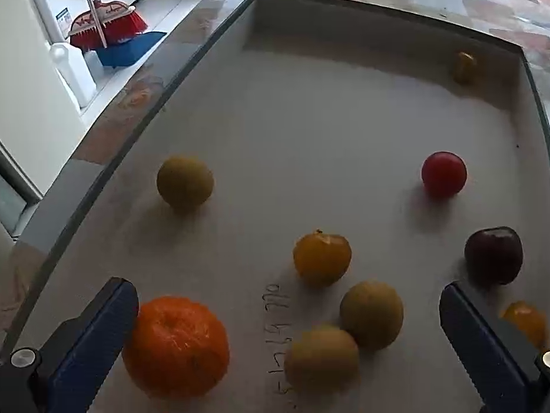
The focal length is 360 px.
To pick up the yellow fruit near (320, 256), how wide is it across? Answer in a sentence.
In reality, the yellow fruit near (320, 256) is 2.2 cm wide.
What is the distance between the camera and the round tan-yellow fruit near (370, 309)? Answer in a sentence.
The z-distance from the camera to the round tan-yellow fruit near (370, 309) is 11.9 cm.
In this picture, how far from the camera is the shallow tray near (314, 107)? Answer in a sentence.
The shallow tray near (314, 107) lies at roughly 21.3 cm from the camera.
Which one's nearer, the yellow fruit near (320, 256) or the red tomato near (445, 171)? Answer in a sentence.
Between the yellow fruit near (320, 256) and the red tomato near (445, 171), the one more in the foreground is the yellow fruit.
